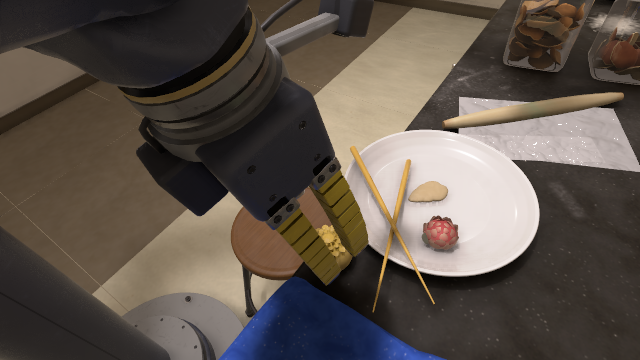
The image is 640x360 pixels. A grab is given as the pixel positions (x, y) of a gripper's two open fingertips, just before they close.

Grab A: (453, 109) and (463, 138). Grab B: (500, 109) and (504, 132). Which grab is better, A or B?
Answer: B

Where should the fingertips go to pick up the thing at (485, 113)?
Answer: [[504, 104], [523, 133]]

